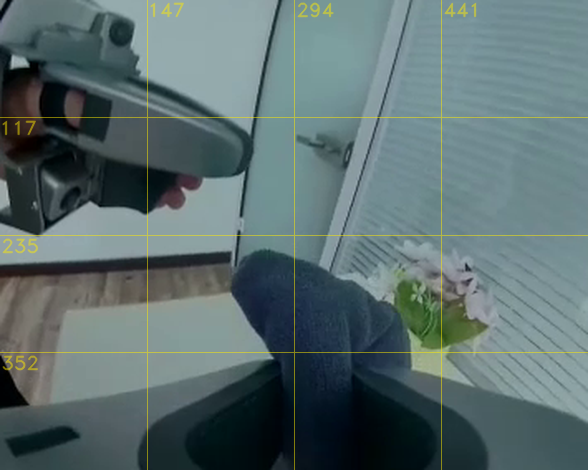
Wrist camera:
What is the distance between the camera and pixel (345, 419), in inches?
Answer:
3.2
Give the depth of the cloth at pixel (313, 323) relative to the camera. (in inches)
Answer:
3.4
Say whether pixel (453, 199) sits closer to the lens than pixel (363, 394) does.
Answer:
no
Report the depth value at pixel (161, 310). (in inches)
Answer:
14.9
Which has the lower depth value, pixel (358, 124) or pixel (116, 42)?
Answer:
pixel (116, 42)
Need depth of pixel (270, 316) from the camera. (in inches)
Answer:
3.6
